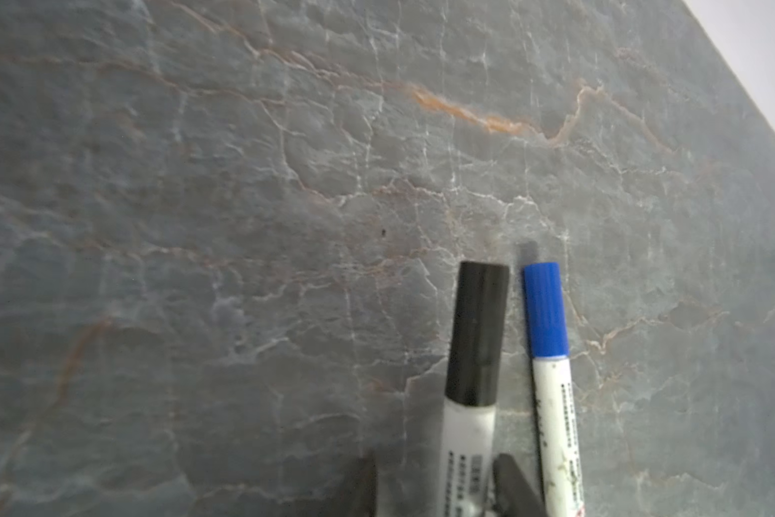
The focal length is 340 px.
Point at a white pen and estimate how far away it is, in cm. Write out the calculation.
Pixel: (541, 274)
Opposite edges: (537, 419), (575, 415)
Size in pixels = sqrt((575 - 537)**2 + (419 - 415)**2) = 38 px
Actual size ~ 1.4 cm
Distance from the camera = focal length * actual size / size in pixels = 340 * 1.4 / 38 = 12.5 cm
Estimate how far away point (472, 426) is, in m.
0.08
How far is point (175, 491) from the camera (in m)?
0.08
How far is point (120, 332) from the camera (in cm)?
7.6
